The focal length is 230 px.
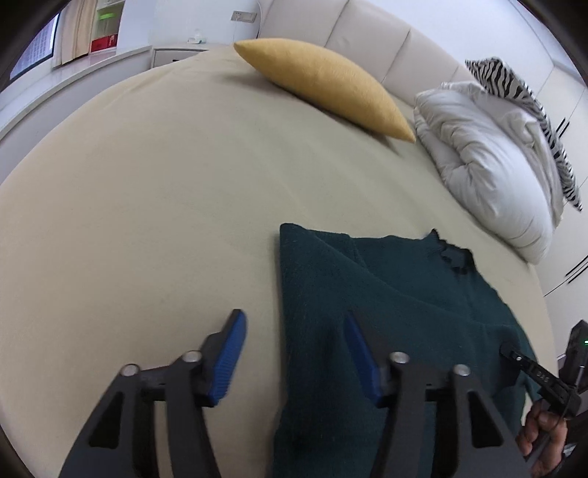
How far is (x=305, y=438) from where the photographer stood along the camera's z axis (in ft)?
0.352

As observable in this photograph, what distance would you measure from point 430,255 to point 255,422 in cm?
26.5

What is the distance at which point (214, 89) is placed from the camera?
31.4 cm

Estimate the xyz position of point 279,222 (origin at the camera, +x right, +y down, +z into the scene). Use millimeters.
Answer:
(-12, -27, 192)

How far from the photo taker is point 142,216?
14.7 centimetres

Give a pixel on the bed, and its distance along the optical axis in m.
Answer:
[147, 184], 0.164 m

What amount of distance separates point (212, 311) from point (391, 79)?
1.652m

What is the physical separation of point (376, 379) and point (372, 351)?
0.014 metres

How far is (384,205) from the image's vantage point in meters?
0.273

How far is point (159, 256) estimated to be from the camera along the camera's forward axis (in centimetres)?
13.8

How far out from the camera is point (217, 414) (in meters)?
0.100

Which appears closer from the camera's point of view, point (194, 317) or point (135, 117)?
point (194, 317)

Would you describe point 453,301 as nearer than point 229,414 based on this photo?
No

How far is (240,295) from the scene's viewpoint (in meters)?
0.146

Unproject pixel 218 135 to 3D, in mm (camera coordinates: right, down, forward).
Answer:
(-90, -142, 235)

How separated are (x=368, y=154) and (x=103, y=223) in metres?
0.387

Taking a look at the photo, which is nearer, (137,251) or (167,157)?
(137,251)

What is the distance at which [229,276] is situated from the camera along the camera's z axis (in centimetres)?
15.0
